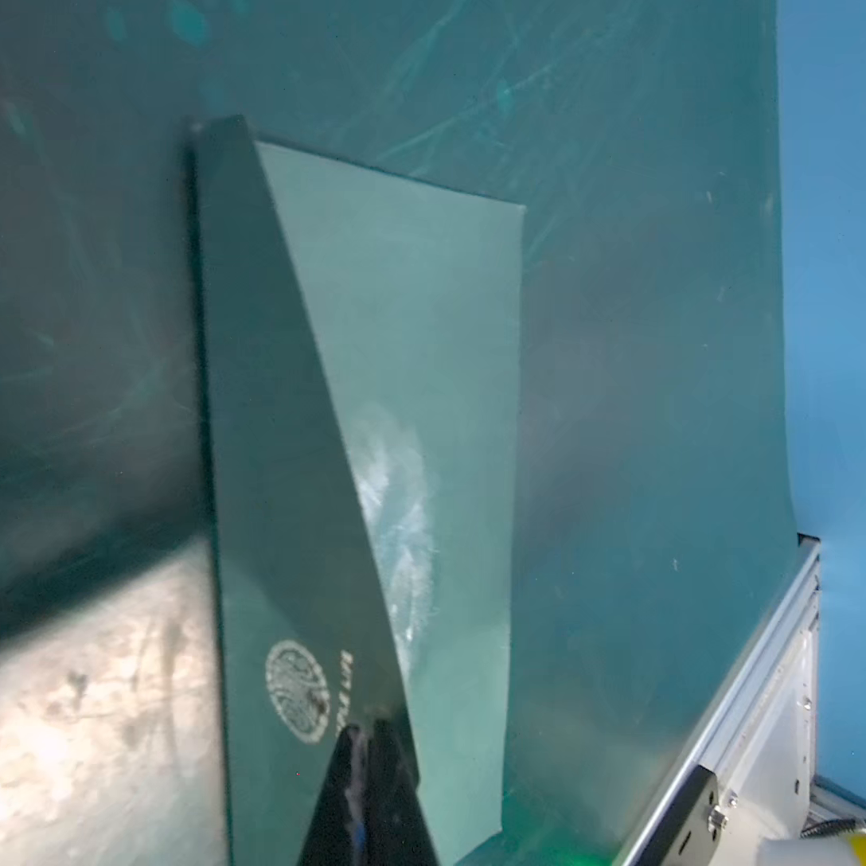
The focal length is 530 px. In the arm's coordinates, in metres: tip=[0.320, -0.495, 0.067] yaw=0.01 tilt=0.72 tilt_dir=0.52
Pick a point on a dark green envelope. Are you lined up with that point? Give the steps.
Dark green envelope: pixel (357, 267)
Spot straight below the gripper: (318, 674)
Offset right in the image: about 0.034 m
Offset up in the image: about 0.081 m
Image right, in the arm's axes = (cos(yaw), sin(yaw)) = (cos(0.01), sin(0.01)) = (1.000, 0.010)
Image up, in the arm's axes = (-sin(yaw), cos(yaw)) = (-0.010, 1.000)
Move = offset right * image right + offset up * image up = 0.034 * (1.000, 0.010) + 0.081 * (-0.010, 1.000) = (0.033, 0.081) m
New position = tip + move = (0.320, -0.495) + (0.033, 0.081) = (0.353, -0.414) m
Length of the move = sqrt(0.033^2 + 0.081^2) = 0.087 m
Lined up (within 0.02 m)? 0.087 >= 0.02, so no
